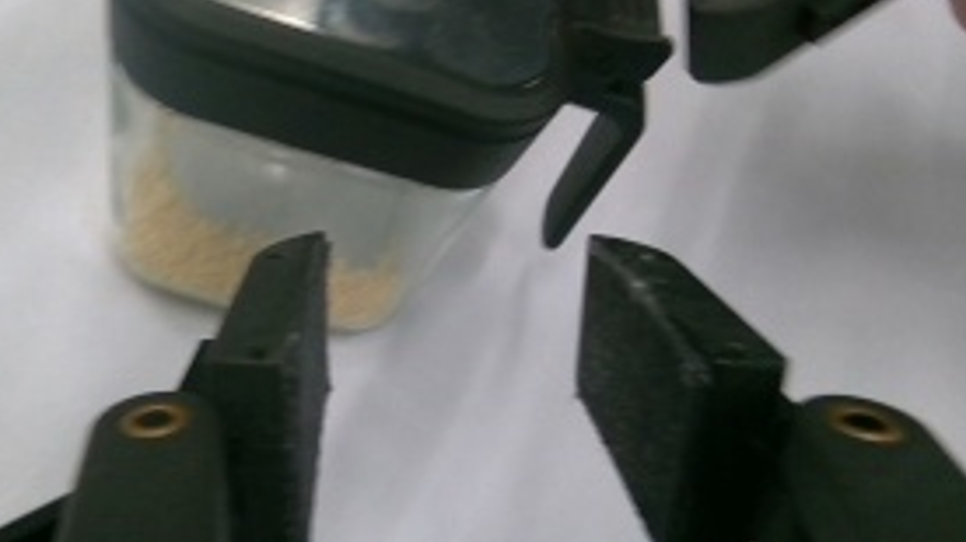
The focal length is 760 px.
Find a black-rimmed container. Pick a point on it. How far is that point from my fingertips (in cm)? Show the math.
Where the fingertips would meet: pixel (449, 300), depth: about 11.2 cm
Black-rimmed container: pixel (369, 15), depth: about 11.3 cm
Ahead = object depth - fingertip depth = 11.3 - 11.2 = 0.1 cm
Right of the fingertips: about -1.2 cm
Down from the fingertips: about -4.2 cm
Distance = sqrt(ahead^2 + right^2 + down^2) = sqrt(0.1^2 + (-1.2)^2 + (-4.2)^2) = 4.4 cm
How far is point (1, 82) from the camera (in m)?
0.190
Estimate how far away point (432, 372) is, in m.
0.188
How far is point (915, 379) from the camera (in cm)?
23.7
